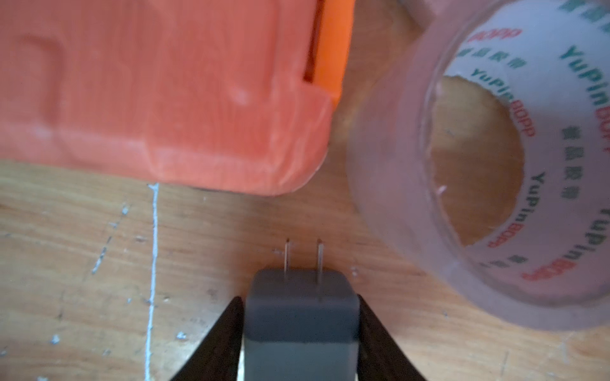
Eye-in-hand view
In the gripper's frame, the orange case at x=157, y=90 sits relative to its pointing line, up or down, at 85 mm up.
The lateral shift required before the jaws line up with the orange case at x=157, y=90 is 28 mm to the left.
